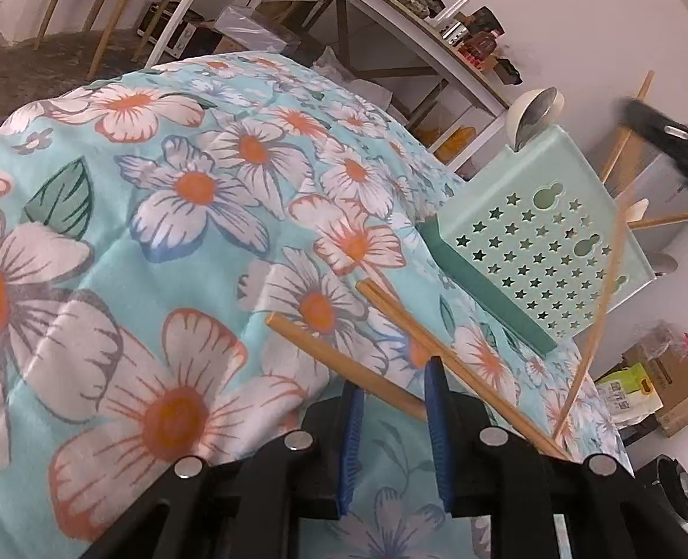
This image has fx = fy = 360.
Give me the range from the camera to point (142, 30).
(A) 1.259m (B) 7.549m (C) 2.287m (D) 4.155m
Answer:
(A) 1.259m
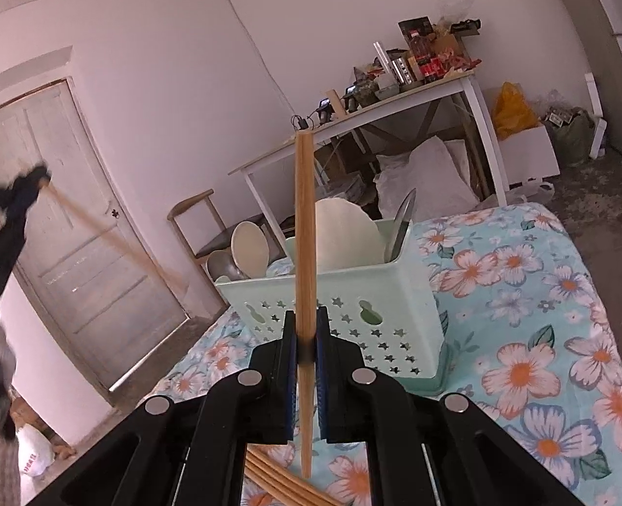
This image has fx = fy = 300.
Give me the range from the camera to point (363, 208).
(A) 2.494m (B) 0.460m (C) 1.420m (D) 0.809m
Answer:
(C) 1.420m
